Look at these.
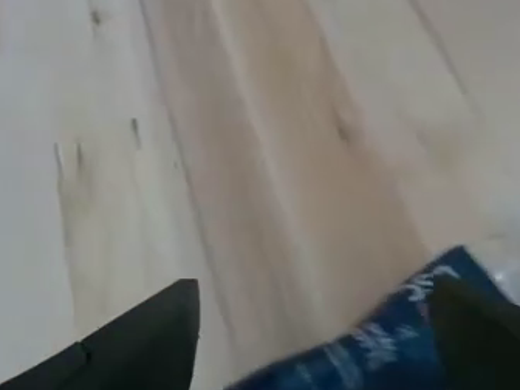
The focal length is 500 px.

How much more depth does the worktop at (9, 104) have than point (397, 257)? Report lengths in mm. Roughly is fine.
Approximately 63 millimeters.
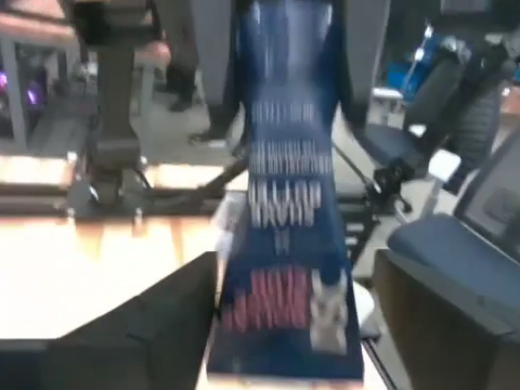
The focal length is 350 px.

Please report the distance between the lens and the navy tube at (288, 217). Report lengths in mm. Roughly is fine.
Depth: 88 millimeters.
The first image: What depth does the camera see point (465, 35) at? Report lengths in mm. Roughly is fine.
Around 220 millimeters.
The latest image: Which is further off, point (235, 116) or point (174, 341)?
Point (235, 116) is deeper.
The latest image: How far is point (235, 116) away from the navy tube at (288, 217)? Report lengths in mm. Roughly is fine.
That's roughly 29 millimeters.
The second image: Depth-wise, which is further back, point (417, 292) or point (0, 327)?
point (0, 327)
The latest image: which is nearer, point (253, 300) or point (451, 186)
Point (253, 300) is nearer the lens.
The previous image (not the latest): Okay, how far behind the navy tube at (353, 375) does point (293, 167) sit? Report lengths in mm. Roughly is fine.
Just about 62 millimeters.
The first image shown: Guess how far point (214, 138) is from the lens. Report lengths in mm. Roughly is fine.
It's about 215 millimeters away.
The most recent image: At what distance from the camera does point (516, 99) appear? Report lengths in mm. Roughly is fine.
Point (516, 99) sits about 4720 millimeters away.
